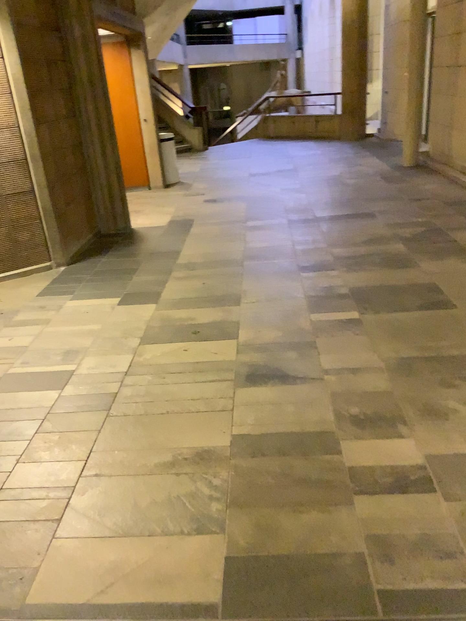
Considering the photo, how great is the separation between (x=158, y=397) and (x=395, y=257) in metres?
2.45

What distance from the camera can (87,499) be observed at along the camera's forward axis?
6.38 ft

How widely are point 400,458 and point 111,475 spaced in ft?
3.74

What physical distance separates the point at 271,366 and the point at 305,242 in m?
2.16

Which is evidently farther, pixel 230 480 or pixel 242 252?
pixel 242 252

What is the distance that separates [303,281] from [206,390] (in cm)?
151

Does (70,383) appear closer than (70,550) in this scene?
No

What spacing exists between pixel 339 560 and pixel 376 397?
0.93 meters

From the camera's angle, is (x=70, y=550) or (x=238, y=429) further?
(x=238, y=429)

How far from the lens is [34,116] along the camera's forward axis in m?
4.19

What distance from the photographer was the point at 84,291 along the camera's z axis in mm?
4012

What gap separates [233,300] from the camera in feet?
11.8

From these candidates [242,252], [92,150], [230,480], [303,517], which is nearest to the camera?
[303,517]

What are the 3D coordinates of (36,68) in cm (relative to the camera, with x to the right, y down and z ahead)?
(-160, -193, 423)

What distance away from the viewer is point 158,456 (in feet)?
7.05

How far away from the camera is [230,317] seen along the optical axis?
3.35m

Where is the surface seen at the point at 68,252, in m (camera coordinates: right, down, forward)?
(-1.50, -0.47, 4.73)

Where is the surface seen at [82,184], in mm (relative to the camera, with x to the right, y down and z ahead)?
(-1434, -1146, 4957)

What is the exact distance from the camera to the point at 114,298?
12.5 feet

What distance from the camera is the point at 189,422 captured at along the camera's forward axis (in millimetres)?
2355

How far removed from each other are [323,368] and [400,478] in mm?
834

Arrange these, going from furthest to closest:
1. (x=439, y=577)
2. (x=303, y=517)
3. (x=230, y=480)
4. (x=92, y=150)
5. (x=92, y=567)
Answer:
(x=92, y=150), (x=230, y=480), (x=303, y=517), (x=92, y=567), (x=439, y=577)

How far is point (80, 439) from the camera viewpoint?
2.29m
